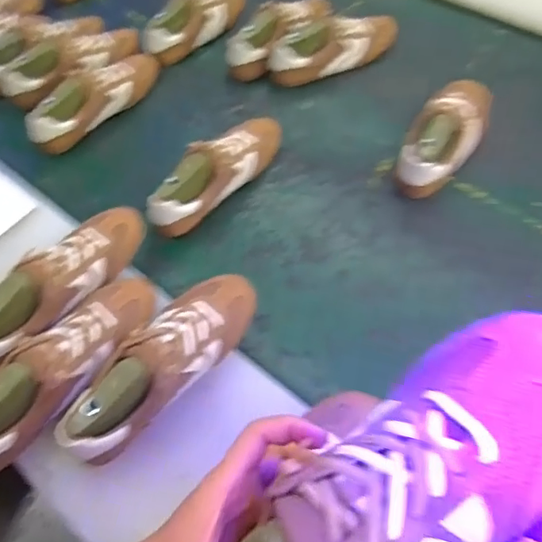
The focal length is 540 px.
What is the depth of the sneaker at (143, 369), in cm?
58.1
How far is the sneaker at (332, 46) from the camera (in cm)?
98.4
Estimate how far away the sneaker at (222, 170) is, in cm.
81.1
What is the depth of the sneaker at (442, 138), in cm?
83.2
